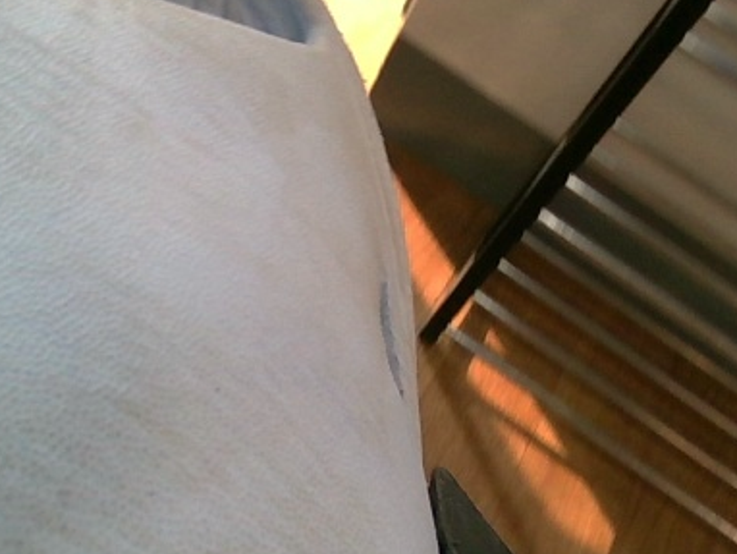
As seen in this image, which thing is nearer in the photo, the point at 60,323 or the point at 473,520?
the point at 60,323

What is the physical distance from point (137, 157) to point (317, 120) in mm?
27

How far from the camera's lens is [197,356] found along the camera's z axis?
59mm

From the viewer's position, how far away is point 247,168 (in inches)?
2.82

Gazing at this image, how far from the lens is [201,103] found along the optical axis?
71 millimetres

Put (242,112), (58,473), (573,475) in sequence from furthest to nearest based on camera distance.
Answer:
(573,475), (242,112), (58,473)

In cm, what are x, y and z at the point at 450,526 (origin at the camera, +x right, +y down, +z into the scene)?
(0.9, 2.6, 7.9)

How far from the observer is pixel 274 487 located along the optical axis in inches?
2.37

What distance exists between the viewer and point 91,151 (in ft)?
0.204

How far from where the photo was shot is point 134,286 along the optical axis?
59 mm

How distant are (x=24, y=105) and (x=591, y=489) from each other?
71.2 cm

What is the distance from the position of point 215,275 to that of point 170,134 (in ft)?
0.045

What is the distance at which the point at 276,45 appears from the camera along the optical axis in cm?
8.5

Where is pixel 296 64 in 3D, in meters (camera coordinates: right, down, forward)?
(-0.008, -0.024, 0.087)

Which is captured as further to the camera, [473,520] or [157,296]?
[473,520]

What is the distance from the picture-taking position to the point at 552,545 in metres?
0.648
